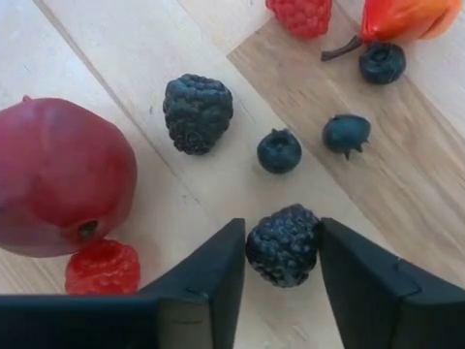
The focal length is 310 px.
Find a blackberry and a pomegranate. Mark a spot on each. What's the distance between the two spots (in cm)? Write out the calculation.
Blackberry: at (283, 245), depth ≈ 9.6 cm
Pomegranate: at (41, 189), depth ≈ 7.7 cm
Gap across the image ≈ 6.4 cm
Depth gap = 9.6 - 7.7 = 1.9 cm
Total distance = sqrt(gap across the image^2 + depth gap^2) = sqrt(6.4^2 + 1.9^2) = 6.7 cm
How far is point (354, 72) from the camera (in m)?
0.116
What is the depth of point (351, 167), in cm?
11.3
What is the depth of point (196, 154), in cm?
11.2
